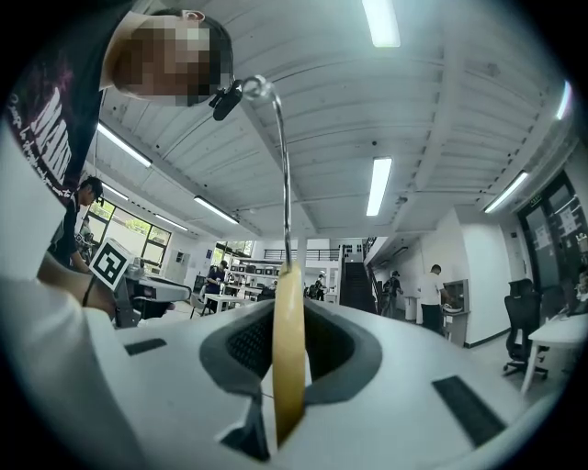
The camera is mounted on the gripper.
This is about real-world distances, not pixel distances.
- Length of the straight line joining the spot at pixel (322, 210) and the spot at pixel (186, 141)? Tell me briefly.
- Looks like 2.72 m.
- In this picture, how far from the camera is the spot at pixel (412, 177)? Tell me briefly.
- Approximately 1.67 m.
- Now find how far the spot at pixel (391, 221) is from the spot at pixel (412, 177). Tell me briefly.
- That's roughly 1.55 m.
